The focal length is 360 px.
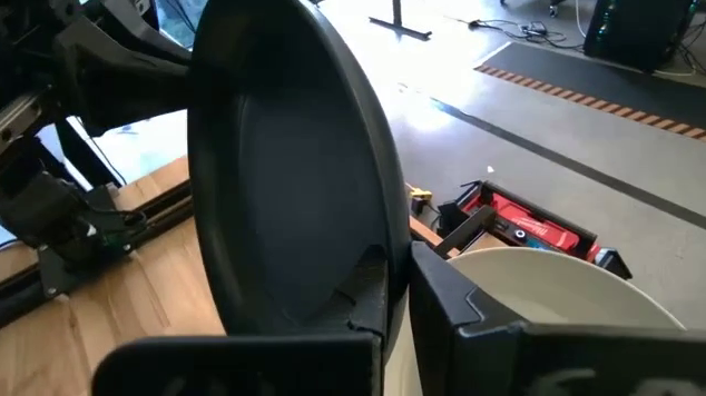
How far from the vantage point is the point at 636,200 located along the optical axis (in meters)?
1.555

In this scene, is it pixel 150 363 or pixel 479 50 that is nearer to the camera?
pixel 150 363

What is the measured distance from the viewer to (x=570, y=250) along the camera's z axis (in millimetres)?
969

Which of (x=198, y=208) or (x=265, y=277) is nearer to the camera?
(x=265, y=277)

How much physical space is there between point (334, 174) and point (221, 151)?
9.9 cm

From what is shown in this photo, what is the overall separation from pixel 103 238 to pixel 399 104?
2053mm

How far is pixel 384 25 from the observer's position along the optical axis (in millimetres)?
3330

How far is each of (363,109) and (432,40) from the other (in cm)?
318.3

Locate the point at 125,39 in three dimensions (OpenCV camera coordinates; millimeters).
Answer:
(-132, -92, 210)

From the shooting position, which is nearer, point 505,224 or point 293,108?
point 293,108

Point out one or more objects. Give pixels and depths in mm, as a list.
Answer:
- white plate (555, 288): 266 mm

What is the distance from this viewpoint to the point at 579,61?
2.400m

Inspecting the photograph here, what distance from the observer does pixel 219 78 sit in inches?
7.80

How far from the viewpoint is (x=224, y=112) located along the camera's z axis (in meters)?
0.207

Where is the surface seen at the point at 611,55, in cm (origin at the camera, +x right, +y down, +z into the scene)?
(170.7, -94.3, 231.7)

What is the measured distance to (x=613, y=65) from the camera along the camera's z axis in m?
2.323

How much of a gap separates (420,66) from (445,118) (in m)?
0.716

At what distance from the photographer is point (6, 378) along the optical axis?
1.520 ft
